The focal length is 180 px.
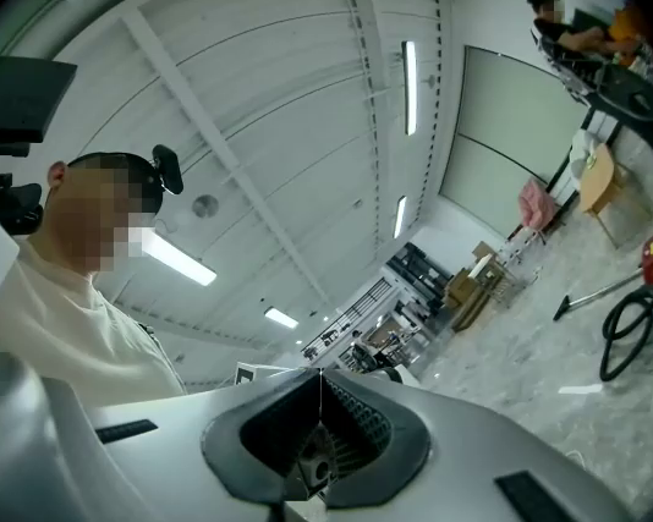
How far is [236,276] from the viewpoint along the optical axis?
7.537 feet

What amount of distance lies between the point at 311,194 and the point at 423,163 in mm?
3072

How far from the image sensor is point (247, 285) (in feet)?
8.289

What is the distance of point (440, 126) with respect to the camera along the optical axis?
10.105 feet

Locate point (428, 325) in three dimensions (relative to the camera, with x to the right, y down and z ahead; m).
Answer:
(3.525, 2.150, 5.659)

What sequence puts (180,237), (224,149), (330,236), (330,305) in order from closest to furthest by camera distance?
(224,149) < (180,237) < (330,236) < (330,305)

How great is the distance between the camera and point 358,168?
257.1 centimetres

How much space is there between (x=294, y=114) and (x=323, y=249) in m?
2.102

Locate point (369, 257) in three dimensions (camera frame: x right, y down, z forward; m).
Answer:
(1.125, -0.103, 4.750)

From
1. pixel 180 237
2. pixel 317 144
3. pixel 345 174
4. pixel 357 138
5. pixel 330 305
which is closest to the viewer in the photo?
pixel 180 237

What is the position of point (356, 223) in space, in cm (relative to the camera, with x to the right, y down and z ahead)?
(55.4, -70.6, 340.8)

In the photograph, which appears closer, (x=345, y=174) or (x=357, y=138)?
(x=357, y=138)

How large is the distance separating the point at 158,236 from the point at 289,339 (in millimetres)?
3989

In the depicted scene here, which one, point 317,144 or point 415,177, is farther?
point 415,177

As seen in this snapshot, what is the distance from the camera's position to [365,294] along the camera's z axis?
6.097 meters

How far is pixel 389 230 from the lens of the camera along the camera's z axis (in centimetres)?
403.1

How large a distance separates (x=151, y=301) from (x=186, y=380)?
2.249 m

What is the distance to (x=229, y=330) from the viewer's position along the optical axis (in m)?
2.855

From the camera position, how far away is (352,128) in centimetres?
207.5

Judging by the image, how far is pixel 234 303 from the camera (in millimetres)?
2563

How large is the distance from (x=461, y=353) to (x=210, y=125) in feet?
14.344

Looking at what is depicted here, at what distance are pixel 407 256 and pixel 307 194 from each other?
5373mm
